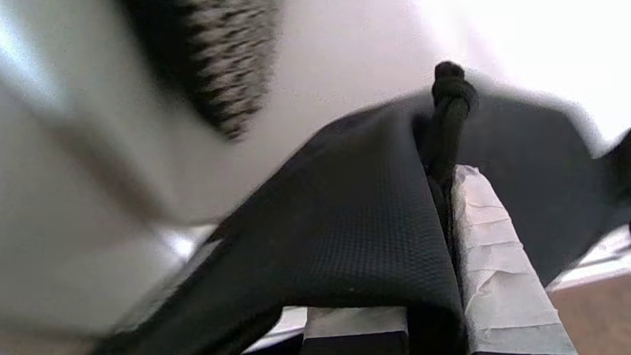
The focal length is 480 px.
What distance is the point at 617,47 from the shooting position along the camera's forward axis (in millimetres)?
564

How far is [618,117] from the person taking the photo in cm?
54.0

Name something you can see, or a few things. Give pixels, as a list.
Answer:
- knotted black cord (449, 93)

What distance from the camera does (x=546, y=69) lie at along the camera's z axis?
55.7 cm

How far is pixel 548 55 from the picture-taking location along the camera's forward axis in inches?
22.13

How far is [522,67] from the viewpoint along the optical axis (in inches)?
21.89

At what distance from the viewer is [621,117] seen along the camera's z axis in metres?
0.54

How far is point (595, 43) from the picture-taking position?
554 mm
